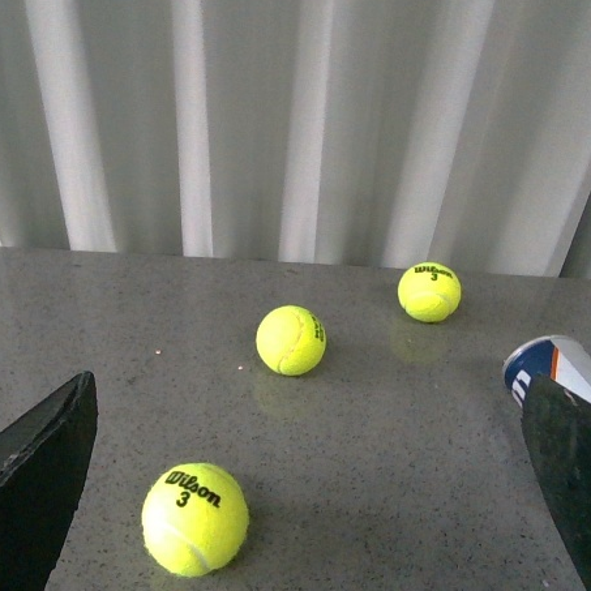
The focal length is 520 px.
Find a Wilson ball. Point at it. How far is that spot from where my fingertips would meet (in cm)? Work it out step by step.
Where the fingertips would meet: at (303, 395), depth ≈ 10.2 cm
Wilson ball: at (195, 519), depth ≈ 31.0 cm
Forward = object depth − fingertip depth = 31.0 − 10.2 = 20.8 cm
Right of the fingertips ≈ -4.6 cm
Down from the fingertips ≈ 11.9 cm
Total distance = √(forward² + right² + down²) = √(20.8² + (-4.6)² + 11.9²) = 24.4 cm
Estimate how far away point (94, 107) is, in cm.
60.8
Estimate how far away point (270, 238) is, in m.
0.721
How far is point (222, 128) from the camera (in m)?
0.616
